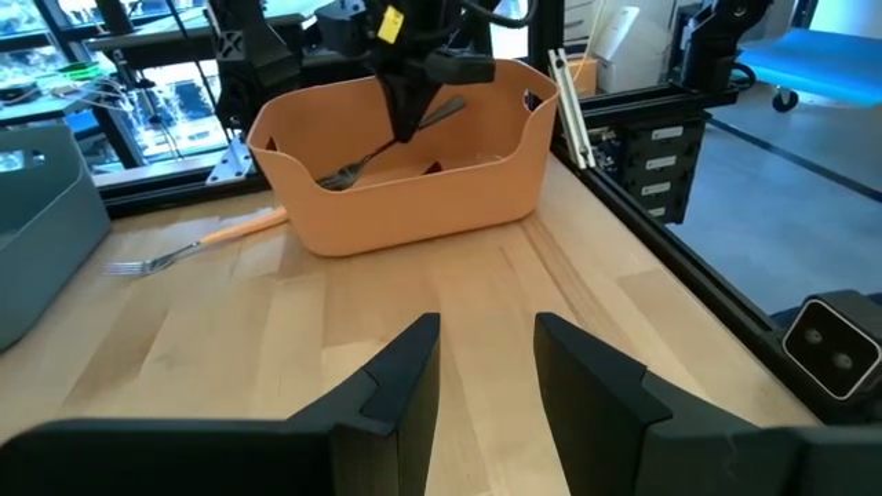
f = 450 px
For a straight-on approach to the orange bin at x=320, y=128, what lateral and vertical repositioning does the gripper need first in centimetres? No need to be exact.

That's 15 centimeters left and 2 centimeters up.

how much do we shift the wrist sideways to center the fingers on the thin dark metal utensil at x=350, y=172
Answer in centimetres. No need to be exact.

12 centimeters left or so.

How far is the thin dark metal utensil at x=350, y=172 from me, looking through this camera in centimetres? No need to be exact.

Roughly 52 centimeters from the viewpoint.

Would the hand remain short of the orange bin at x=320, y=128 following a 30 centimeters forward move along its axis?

Yes

